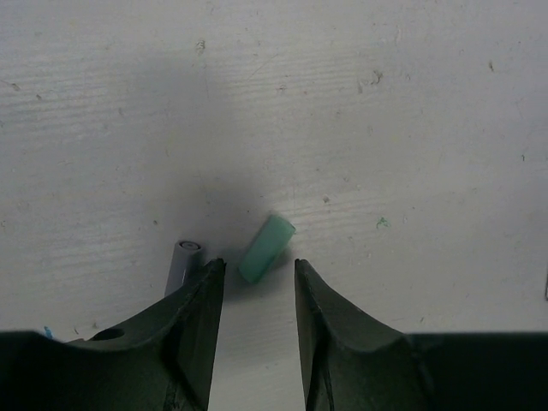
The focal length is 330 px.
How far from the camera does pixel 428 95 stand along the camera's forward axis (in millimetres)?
152

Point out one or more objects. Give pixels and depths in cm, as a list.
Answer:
- short green pen cap [266,247]: 14.8 cm

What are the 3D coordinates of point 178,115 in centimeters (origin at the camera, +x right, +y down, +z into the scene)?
(-3.9, -3.6, 12.9)

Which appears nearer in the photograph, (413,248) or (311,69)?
(311,69)

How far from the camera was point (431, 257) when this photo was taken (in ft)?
0.588

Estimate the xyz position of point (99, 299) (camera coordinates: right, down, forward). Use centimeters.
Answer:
(-7.7, 3.9, 14.3)

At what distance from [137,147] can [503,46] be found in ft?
0.557

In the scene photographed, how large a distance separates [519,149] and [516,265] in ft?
0.230

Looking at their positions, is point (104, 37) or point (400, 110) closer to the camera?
point (104, 37)

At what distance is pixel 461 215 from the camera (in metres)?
0.176

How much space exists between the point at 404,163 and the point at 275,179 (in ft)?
0.209

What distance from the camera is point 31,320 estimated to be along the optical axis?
13.8cm

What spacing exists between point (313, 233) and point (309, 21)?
90mm

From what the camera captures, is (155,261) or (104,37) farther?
(155,261)

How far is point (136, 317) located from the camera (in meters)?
0.085

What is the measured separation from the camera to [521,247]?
19.3cm

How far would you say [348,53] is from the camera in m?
0.138

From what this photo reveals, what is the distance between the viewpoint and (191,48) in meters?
0.124
